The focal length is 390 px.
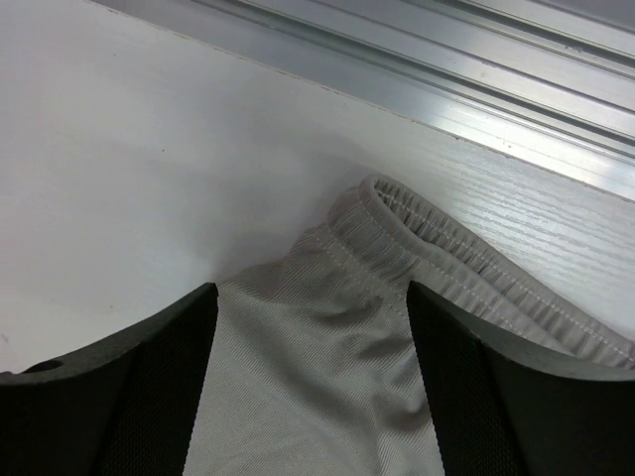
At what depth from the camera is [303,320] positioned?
17.3 cm

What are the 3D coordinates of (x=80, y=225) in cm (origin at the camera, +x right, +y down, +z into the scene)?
(-11.6, -0.7, 19.0)

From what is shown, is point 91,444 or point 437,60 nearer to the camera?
point 91,444

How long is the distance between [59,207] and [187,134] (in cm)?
7.9

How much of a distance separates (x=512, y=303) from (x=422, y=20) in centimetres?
12.9

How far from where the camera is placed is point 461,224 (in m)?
0.156

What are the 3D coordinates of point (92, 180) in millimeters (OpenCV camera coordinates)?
(-107, -28, 184)

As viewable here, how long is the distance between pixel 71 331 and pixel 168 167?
0.106 m

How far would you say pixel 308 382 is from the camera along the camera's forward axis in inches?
7.06

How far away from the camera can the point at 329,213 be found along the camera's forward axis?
0.166 m

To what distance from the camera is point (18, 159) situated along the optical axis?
0.189m

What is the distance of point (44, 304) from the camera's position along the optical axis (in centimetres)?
20.3

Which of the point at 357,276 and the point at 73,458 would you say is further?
the point at 357,276

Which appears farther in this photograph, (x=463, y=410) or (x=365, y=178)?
(x=365, y=178)

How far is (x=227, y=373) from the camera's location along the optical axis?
0.189 metres

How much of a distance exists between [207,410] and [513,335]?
0.158 m

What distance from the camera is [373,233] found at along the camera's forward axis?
16.0 cm

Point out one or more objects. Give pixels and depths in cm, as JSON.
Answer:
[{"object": "gathered elastic waistband", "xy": [447, 248], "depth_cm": 15.8}]
